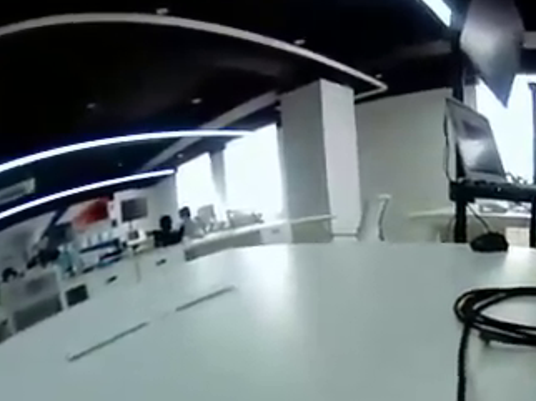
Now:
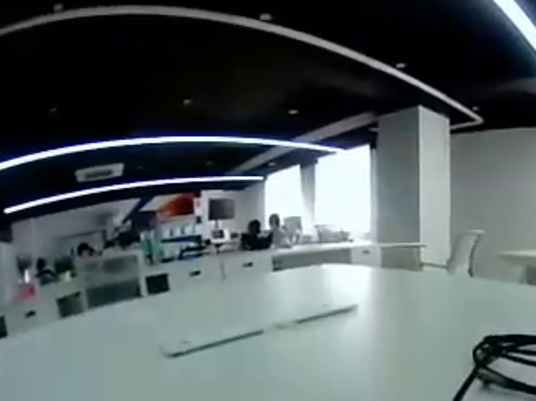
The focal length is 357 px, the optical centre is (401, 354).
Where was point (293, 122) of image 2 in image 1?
[197, 111]
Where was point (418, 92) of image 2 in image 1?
[319, 66]
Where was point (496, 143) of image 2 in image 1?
[402, 108]
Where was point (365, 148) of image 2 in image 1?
[271, 128]
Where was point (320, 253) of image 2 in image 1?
[231, 239]
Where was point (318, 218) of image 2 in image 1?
[230, 204]
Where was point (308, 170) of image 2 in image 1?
[217, 157]
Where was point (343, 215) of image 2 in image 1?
[254, 197]
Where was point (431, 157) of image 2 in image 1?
[337, 129]
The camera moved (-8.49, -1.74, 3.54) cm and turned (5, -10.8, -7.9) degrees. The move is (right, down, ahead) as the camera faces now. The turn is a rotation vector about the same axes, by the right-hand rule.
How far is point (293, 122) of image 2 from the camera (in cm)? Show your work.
Match in image 1: (197, 111)
Lens distortion: too large to triangulate
Estimated depth ≈ 412.2 cm
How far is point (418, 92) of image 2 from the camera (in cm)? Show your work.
Match in image 1: (319, 66)
Lens distortion: too large to triangulate
Estimated depth ≈ 344.5 cm
